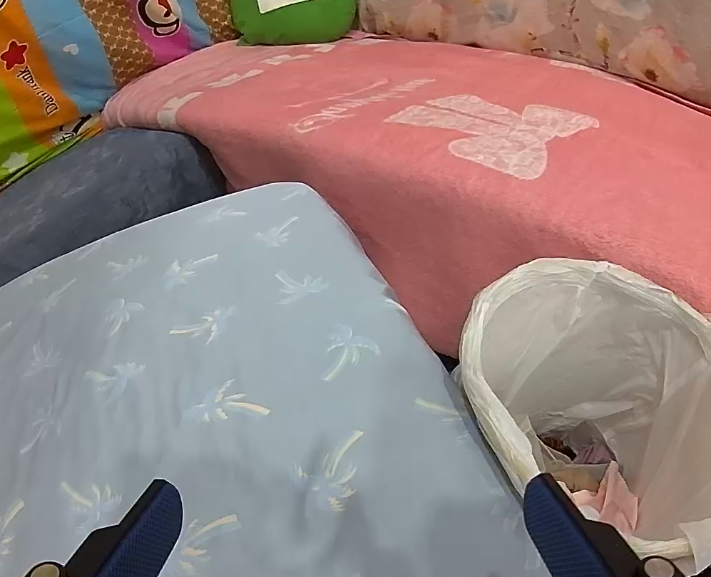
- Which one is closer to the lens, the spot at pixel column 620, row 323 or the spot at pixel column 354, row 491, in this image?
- The spot at pixel column 354, row 491
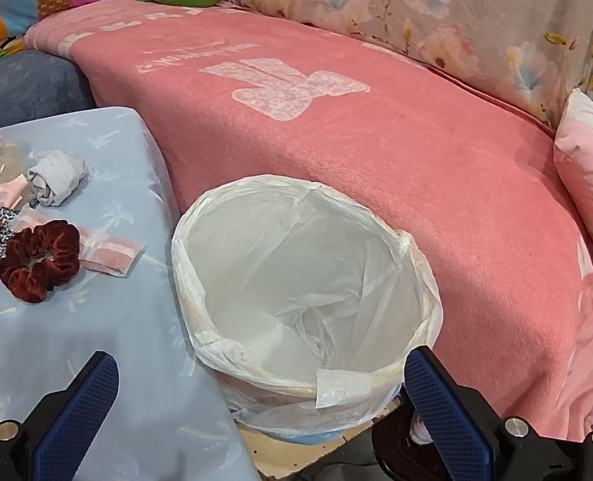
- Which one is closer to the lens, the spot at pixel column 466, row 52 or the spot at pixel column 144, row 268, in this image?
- The spot at pixel column 144, row 268
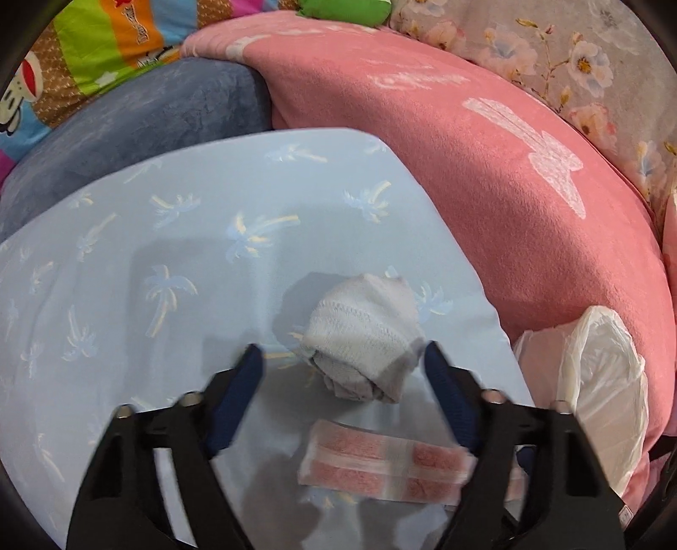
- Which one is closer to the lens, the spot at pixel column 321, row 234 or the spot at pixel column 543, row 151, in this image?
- The spot at pixel column 321, row 234
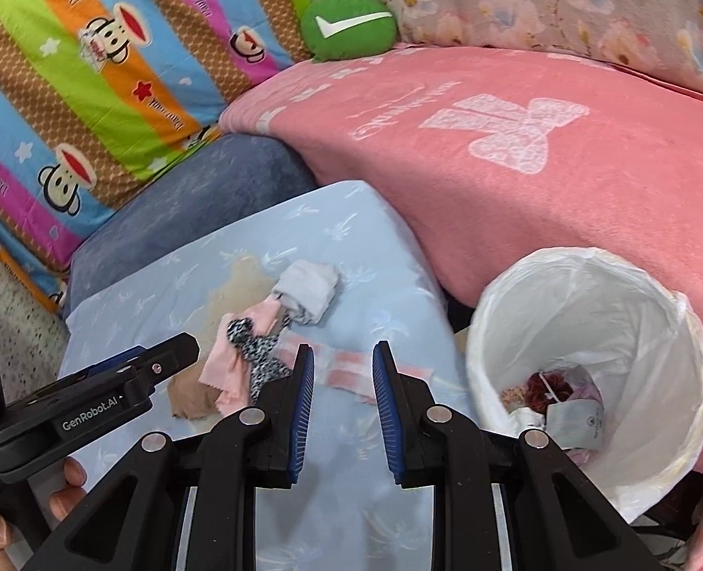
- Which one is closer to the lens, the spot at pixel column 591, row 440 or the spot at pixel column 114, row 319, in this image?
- The spot at pixel column 591, row 440
